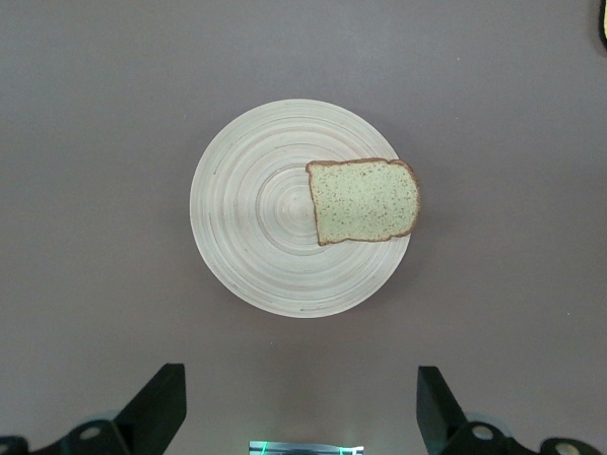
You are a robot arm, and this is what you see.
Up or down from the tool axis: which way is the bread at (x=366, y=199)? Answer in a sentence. Move up.
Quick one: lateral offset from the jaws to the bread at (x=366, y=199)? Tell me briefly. About 60 mm right.
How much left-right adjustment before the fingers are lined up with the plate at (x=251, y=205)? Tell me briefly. 97 mm left, approximately.
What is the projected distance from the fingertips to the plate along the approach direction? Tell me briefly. 391 mm forward.
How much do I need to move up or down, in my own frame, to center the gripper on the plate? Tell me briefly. Estimate: 55 mm up.
